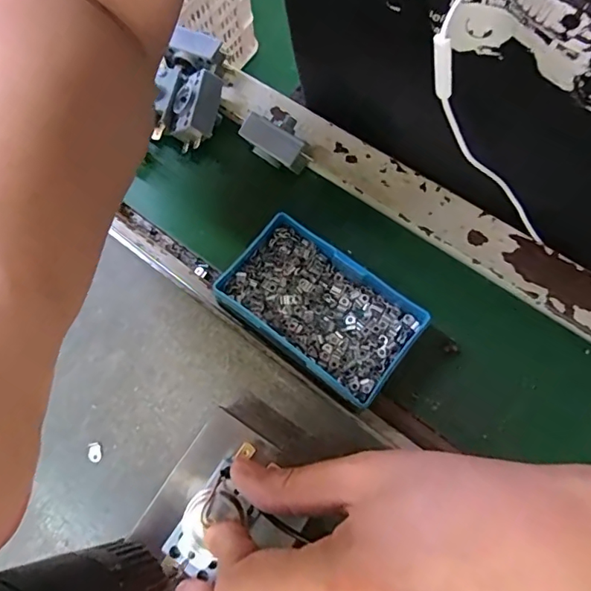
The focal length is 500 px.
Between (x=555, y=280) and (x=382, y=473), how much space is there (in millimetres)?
199

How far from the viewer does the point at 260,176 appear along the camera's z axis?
36.6 centimetres

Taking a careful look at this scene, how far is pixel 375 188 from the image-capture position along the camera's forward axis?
34.6 centimetres

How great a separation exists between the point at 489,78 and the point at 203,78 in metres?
0.187

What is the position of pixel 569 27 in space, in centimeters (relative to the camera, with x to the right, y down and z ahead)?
(11.5, -11.3, 21.2)

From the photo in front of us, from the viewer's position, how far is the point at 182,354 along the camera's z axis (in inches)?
11.28

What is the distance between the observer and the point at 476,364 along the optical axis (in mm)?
373

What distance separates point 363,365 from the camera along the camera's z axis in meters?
0.303

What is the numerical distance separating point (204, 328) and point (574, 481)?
0.190 metres

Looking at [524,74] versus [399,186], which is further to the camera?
[399,186]

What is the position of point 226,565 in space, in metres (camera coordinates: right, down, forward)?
(-0.024, 0.094, 0.177)

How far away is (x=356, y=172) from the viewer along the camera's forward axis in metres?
0.349

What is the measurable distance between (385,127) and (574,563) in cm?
27.7

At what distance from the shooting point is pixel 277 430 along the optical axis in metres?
0.273

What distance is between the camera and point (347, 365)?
1.000ft

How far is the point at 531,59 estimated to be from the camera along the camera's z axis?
24.7cm

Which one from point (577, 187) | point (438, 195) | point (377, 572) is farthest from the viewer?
point (438, 195)

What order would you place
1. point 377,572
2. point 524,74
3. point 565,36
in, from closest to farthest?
point 377,572
point 565,36
point 524,74

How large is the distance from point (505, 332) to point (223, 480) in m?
0.241

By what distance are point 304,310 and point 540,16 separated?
7.61 inches

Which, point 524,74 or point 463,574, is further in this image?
point 524,74

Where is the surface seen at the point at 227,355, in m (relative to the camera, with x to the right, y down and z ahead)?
(-0.040, 0.034, 0.286)
